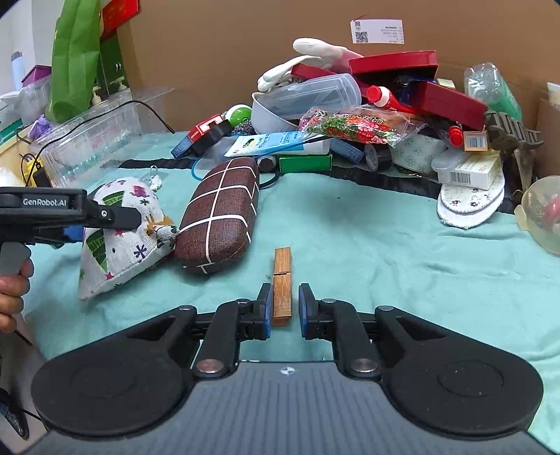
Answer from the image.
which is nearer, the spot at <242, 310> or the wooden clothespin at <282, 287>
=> the spot at <242, 310>
